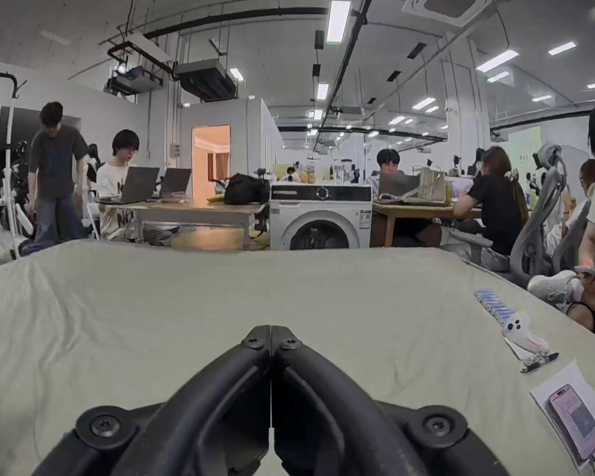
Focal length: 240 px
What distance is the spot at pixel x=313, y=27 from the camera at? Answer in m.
I'd estimate 4.599 m.

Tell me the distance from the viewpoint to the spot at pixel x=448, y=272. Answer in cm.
76.3 cm from the camera.

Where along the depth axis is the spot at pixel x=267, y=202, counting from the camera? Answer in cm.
The camera is 135.2 cm from the spot at pixel x=267, y=202.

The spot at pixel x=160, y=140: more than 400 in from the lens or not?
Nope.

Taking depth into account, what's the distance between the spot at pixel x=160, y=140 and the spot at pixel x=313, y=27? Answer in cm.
approx 498.2 cm

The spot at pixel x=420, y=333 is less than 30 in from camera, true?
Yep.

